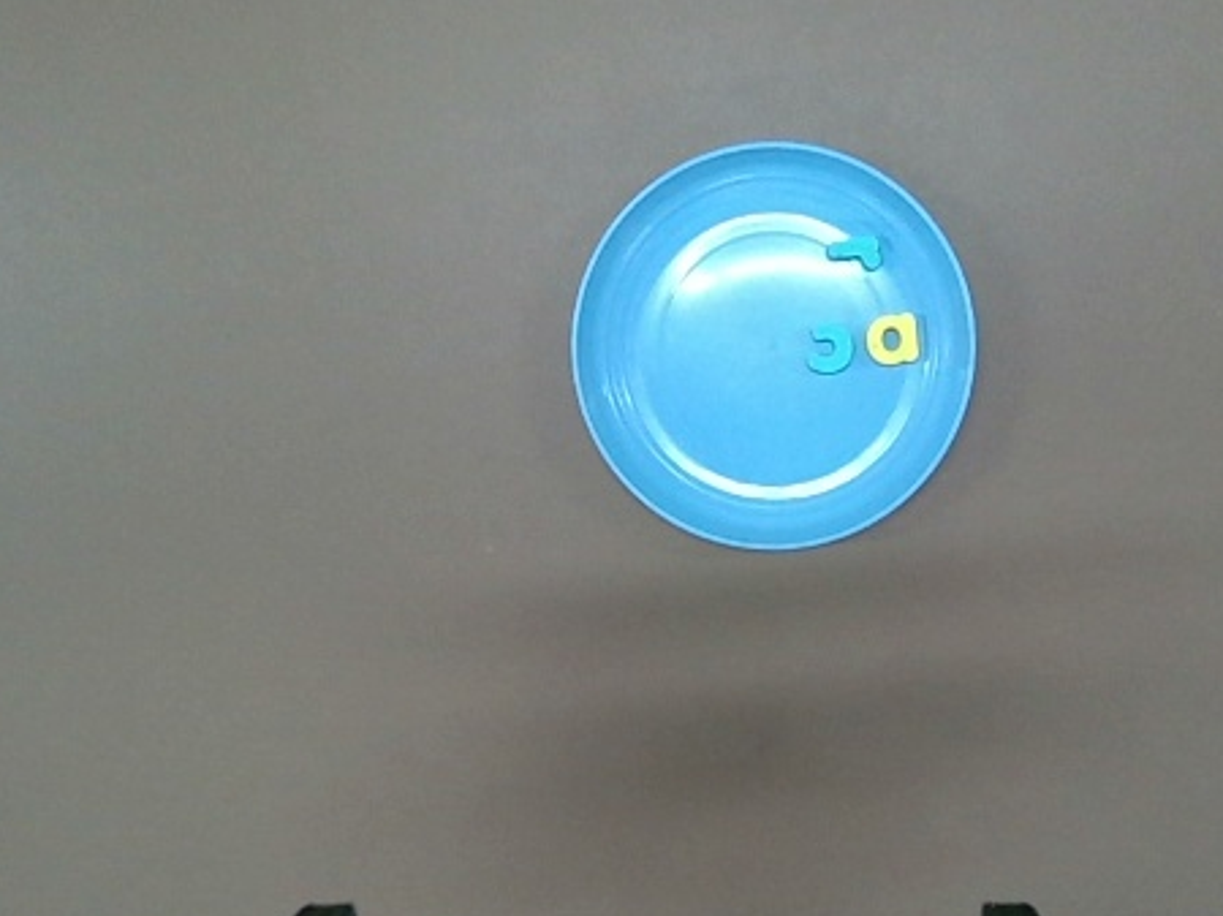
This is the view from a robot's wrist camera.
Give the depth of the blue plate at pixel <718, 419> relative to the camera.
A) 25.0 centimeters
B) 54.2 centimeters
B
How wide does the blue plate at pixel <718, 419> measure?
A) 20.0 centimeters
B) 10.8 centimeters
A
